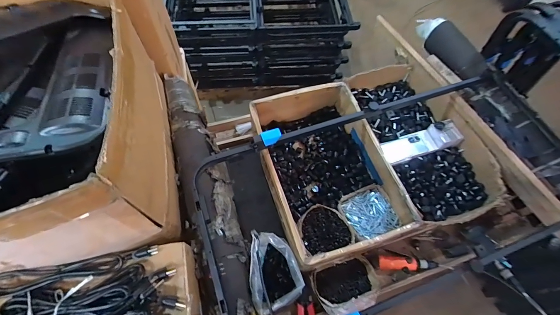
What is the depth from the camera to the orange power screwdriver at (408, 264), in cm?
88.3
